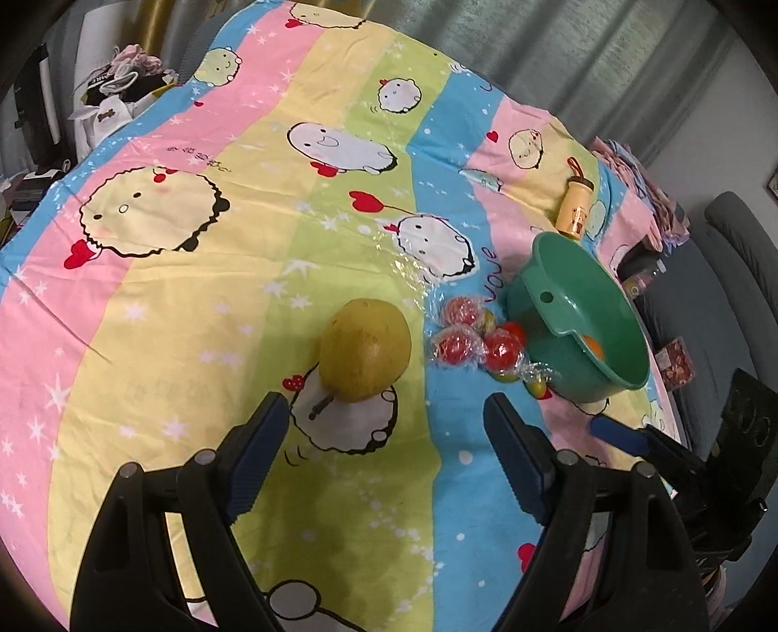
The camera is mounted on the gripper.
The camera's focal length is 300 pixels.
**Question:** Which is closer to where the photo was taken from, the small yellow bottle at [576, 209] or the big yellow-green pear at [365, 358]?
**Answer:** The big yellow-green pear.

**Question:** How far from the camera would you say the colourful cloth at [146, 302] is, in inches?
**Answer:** Approx. 6.1 in.

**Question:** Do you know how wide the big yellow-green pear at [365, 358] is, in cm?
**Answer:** Approx. 5.4 cm.

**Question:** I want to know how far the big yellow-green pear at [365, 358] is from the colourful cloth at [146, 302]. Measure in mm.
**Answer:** Approx. 157 mm.

